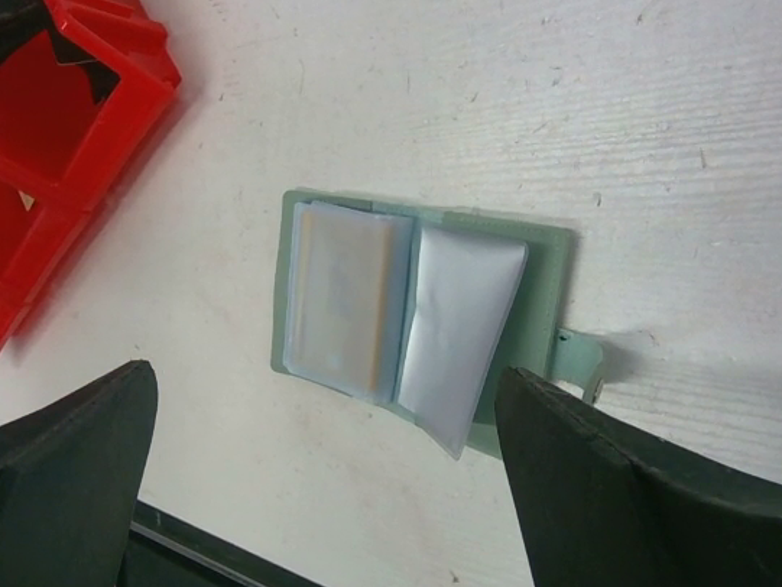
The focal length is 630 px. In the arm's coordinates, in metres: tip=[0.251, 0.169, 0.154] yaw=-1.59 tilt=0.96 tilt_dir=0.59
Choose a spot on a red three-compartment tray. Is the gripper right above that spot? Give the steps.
Red three-compartment tray: pixel (2, 168)
Going straight down, the gripper lands at: (551, 302)
Gap right in the picture: about -0.334 m
Gap up in the picture: about 0.066 m
Picture right, in the arm's axes = (cos(yaw), sin(yaw)) = (cos(-1.59), sin(-1.59)) = (-0.019, -1.000)
Picture up, in the arm's axes = (-sin(yaw), cos(yaw)) = (1.000, -0.019)
Move = gap right * picture right + gap up * picture up = -0.334 * (-0.019, -1.000) + 0.066 * (1.000, -0.019) = (0.072, 0.333) m
New position = tip + move = (0.251, 0.169) + (0.072, 0.333) = (0.323, 0.502) m
Length of the move = sqrt(0.072^2 + 0.333^2) = 0.341 m
Lined up (within 0.02 m)? 0.341 >= 0.02, so no
